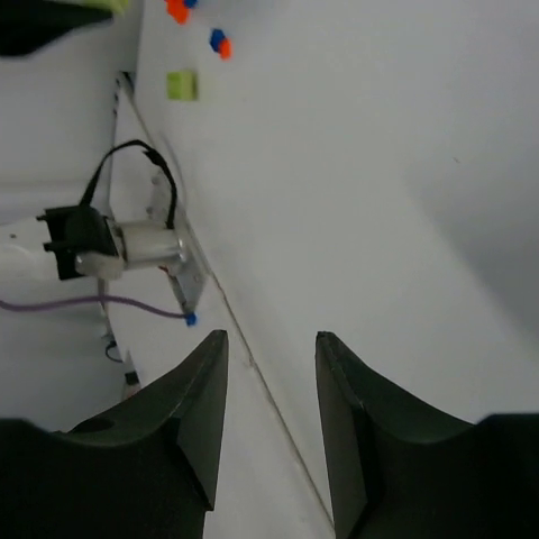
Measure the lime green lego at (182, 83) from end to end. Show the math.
Real size ≈ 3.1 cm
Opposite edges: (182, 71), (182, 100)
Size in the image = 100 − 71 = 29 px
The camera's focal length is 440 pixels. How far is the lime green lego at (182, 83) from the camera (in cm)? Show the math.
Distance = focal length × real size ÷ size in the image = 440 × 3.1 ÷ 29 = 47.0 cm
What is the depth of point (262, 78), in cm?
38.9
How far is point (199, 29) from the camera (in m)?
0.476
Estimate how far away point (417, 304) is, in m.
0.283
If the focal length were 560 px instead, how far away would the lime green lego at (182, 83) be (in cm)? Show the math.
Distance = focal length × real size ÷ size in the image = 560 × 3.1 ÷ 29 = 59.9 cm
